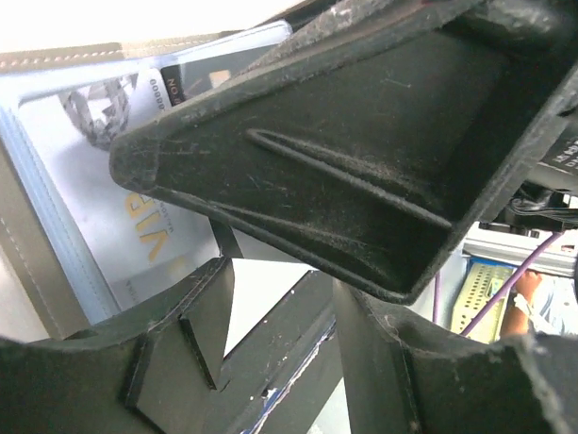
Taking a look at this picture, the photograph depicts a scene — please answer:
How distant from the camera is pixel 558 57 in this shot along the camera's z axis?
0.065 m

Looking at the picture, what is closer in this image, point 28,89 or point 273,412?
point 28,89

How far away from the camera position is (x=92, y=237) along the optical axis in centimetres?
12.5

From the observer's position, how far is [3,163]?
107 mm

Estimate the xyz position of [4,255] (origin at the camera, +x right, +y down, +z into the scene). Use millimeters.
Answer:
(-86, 12, 111)

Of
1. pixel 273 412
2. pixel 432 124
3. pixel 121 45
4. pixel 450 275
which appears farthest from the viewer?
pixel 450 275

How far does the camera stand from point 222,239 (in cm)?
17.1

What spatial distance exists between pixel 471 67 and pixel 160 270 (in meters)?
0.128

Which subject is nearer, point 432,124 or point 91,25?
point 432,124

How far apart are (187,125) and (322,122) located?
3.0 cm

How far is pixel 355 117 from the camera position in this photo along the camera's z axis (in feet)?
0.262

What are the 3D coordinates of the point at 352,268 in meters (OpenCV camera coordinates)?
(0.016, 0.013, 0.091)

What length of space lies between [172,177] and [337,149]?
40 millimetres

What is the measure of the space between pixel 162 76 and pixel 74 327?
0.095m

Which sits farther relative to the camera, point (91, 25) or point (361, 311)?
point (91, 25)

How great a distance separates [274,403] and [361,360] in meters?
0.189

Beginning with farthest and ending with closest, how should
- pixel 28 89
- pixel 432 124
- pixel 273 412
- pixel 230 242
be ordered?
1. pixel 273 412
2. pixel 230 242
3. pixel 28 89
4. pixel 432 124

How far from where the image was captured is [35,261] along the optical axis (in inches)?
4.62

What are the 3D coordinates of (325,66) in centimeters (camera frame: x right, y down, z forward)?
(0.7, -3.0, 7.4)

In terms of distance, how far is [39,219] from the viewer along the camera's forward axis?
0.115 metres

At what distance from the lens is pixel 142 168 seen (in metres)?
0.088

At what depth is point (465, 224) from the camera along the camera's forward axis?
0.263 ft

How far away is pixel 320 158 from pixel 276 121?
1.3cm
